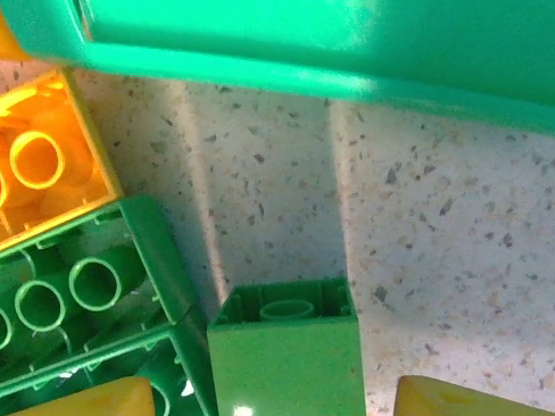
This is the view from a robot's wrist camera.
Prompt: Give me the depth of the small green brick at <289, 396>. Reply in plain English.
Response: I'd say 0.091 m.

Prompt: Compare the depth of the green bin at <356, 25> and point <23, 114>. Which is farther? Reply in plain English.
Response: Point <23, 114> is further.

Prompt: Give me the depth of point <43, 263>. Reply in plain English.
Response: Estimated at 0.111 m.

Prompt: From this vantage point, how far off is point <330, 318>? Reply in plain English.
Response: Close to 0.091 m.

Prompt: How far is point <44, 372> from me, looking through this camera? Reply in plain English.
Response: About 0.105 m.

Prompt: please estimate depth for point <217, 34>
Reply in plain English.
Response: I'd say 0.081 m.

